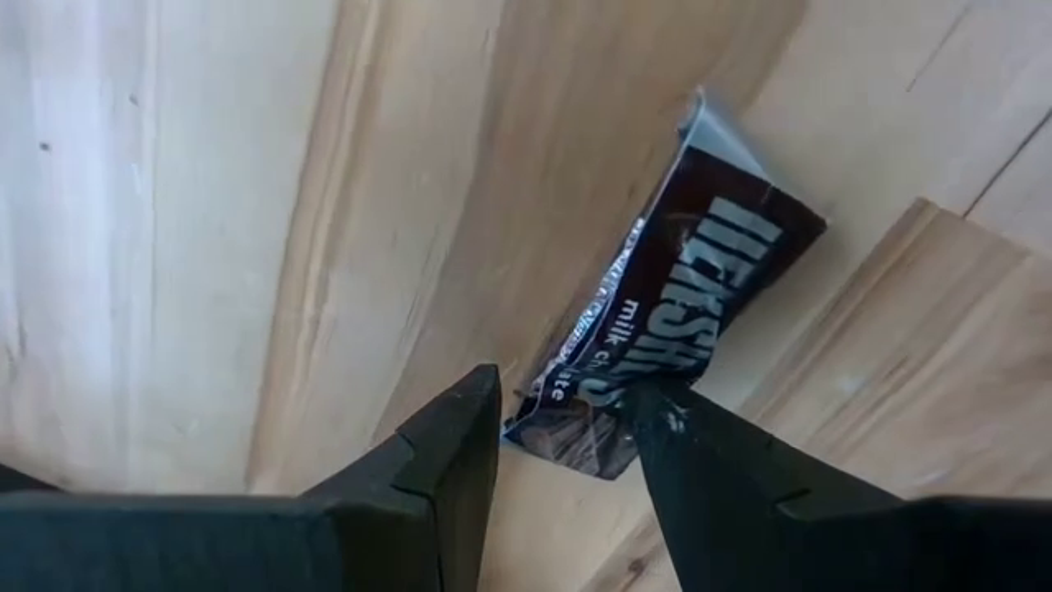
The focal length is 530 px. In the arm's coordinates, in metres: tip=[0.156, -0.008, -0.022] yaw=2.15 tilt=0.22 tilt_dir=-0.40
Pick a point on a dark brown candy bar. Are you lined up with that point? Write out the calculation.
Dark brown candy bar: at (674, 313)
Spot straight below the gripper: (578, 393)
Offset right in the image ≈ 0.016 m
Offset up in the image ≈ 0.026 m
Image right, in the arm's axes = (cos(yaw), sin(yaw)) = (cos(2.15), sin(2.15)) = (-0.547, 0.837)
Image up, in the arm's axes = (-sin(yaw), cos(yaw)) = (-0.837, -0.547)
Move = offset right × image right + offset up × image up = 0.016 × (-0.547, 0.837) + 0.026 × (-0.837, -0.547) = (-0.031, -0.001) m
Target = tip + move = (0.156, -0.008) + (-0.031, -0.001) = (0.125, -0.009) m
Distance to move = √((-0.031)² + (-0.001)²) = 0.031 m
Lined up (within 0.02 m)? 0.031 ≥ 0.02, so no
